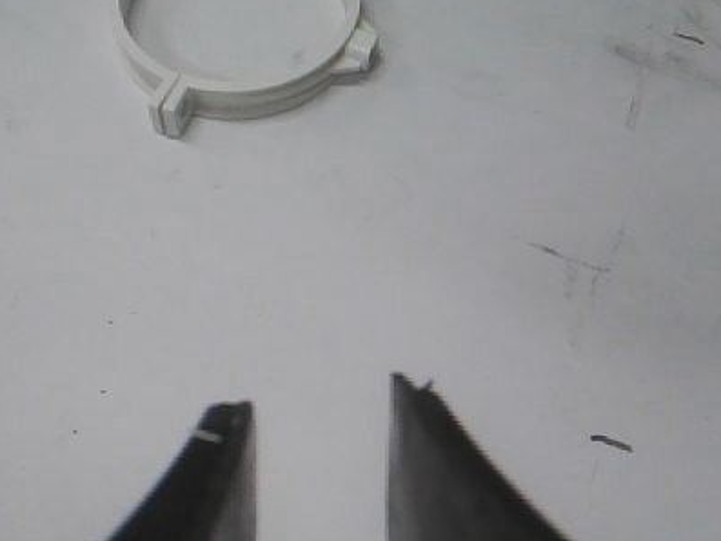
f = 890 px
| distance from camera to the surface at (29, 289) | 36 centimetres |
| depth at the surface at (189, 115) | 41 centimetres |
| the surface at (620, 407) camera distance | 36 centimetres |
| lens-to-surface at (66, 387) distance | 35 centimetres |
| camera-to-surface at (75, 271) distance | 37 centimetres |
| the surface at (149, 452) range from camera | 34 centimetres |
